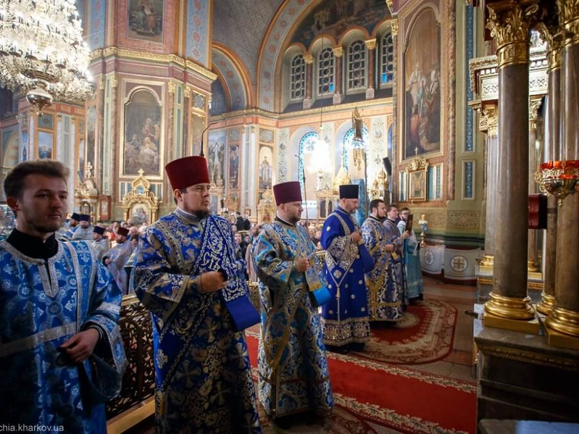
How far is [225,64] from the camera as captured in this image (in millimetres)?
21664

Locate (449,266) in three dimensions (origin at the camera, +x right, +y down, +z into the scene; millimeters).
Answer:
(4604, 1415, 9740)

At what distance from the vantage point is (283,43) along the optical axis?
832 inches

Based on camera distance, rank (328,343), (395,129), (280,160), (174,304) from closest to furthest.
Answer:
(174,304) → (328,343) → (395,129) → (280,160)

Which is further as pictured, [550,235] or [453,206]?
[453,206]

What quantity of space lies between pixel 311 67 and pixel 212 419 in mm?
21764

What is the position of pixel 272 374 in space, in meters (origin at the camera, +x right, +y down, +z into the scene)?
(-0.14, 1.33, 2.90)

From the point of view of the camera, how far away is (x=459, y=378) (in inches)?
147

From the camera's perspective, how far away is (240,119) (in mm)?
21834

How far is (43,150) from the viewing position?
18.1m

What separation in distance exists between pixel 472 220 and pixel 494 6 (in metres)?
7.70

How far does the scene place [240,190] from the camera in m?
21.8

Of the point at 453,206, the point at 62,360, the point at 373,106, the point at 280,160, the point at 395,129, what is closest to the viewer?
the point at 62,360

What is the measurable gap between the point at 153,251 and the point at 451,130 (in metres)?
9.53

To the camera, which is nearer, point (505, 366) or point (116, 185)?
point (505, 366)

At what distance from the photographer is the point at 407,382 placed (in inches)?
143

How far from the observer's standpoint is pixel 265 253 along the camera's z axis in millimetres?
2898

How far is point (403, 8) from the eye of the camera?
40.2 ft

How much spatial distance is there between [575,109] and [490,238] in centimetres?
447

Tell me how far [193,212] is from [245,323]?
2.59 feet

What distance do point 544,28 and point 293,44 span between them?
20911 millimetres

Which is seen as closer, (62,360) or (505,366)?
(62,360)

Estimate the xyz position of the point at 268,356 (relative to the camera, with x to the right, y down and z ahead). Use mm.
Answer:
(-175, 1182, 2925)
